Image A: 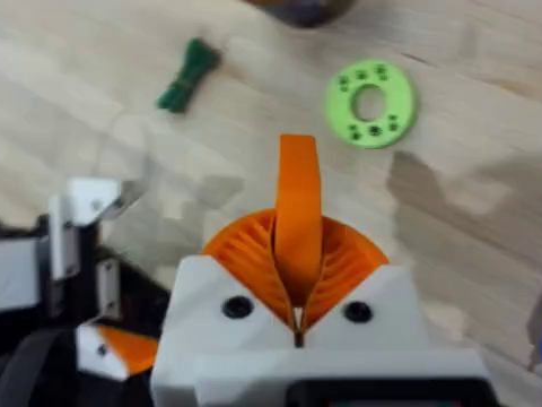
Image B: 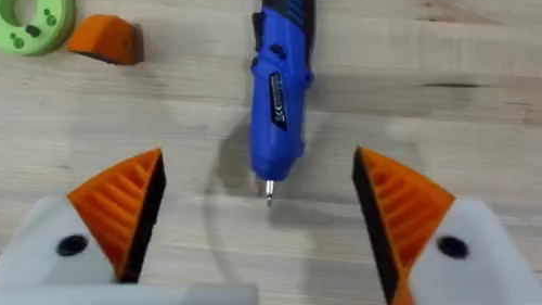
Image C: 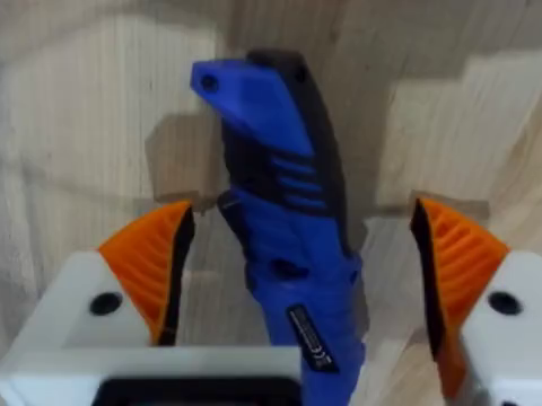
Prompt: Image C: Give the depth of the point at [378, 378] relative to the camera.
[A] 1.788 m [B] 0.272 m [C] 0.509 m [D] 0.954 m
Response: [B] 0.272 m

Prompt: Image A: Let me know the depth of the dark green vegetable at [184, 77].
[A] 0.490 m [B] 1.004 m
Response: [A] 0.490 m

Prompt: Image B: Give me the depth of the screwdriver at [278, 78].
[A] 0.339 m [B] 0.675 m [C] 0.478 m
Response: [A] 0.339 m

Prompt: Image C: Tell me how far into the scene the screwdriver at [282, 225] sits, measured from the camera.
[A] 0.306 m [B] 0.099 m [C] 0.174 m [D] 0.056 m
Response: [C] 0.174 m

